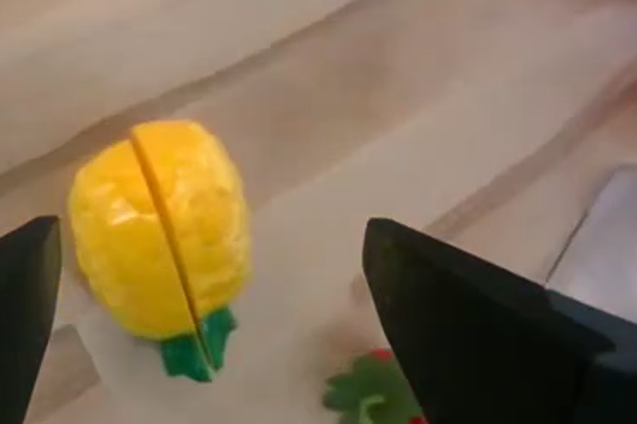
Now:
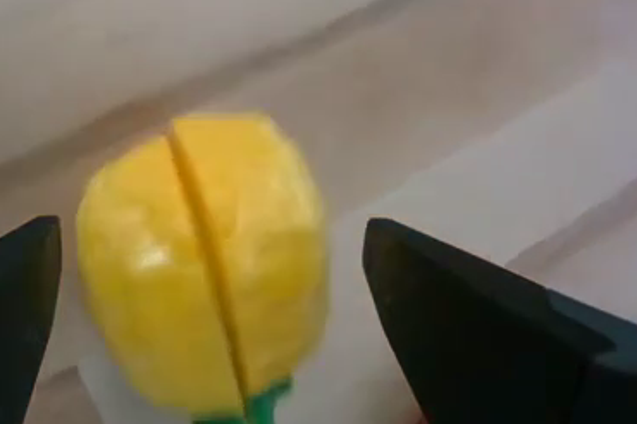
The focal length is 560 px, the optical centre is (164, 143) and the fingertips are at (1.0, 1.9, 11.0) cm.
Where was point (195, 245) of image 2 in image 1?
[150, 204]
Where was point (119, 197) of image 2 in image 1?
[97, 179]
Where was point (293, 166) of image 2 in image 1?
[215, 150]
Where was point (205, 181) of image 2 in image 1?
[155, 163]
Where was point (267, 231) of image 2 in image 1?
[197, 191]
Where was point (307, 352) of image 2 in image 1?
[235, 279]
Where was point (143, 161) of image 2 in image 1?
[113, 154]
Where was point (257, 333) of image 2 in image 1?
[196, 263]
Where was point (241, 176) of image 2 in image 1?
[179, 158]
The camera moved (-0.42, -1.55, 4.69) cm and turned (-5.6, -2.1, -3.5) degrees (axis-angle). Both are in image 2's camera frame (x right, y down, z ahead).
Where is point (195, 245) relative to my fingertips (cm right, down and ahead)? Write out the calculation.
In image 1: (150, 204)
Lens distortion: small
With the camera's turn undone = (150, 204) rotated by (5.6, 2.1, 3.5) degrees = (169, 149)
Shift in y = 149 - 245 = -96 px
Pixels from centre = 149 - 143 = 6 px
Depth = (focal length * move down - pixels from centre * move ahead) / shift = (560 * (-1.55) - 6 * 4.69) / (-96) = (-868 - 28.14) / (-96) = -896.14 / (-96) = 9.3 cm
Right of the camera = (x - centre x) * depth / focal length = (195 - 164) * 9.3 / 560 = 0.5 cm
Down from the camera = (y - centre y) * depth / focal length = (245 - 143) * 9.3 / 560 = 1.7 cm
Offset = (right, down, depth) - fingertips = (0.5, 1.7, 9.3) - (1.0, 1.9, 11.0) = (-0.5, -0.2, -1.7) cm
Between the fingers? yes
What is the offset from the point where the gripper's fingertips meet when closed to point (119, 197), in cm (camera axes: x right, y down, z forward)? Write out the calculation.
In image 1: (97, 179)
Lens distortion: small
With the camera's turn undone = (97, 179) rotated by (5.6, 2.1, 3.5) degrees = (117, 121)
Shift in y = 121 - 197 = -76 px
Pixels from centre = 121 - 143 = -22 px
Depth = (focal length * move down - pixels from centre * move ahead) / shift = (560 * (-1.55) - (-22) * 4.69) / (-76) = (-868 - (-103.18)) / (-76) = -764.82 / (-76) = 10.1 cm
Right of the camera = (x - centre x) * depth / focal length = (119 - 164) * 10.1 / 560 = -0.8 cm
Down from the camera = (y - centre y) * depth / focal length = (197 - 143) * 10.1 / 560 = 1.0 cm
Offset = (right, down, depth) - fingertips = (-0.8, 1.0, 10.1) - (1.0, 1.9, 11.0) = (-1.8, -0.9, -0.9) cm
Between the fingers? maybe
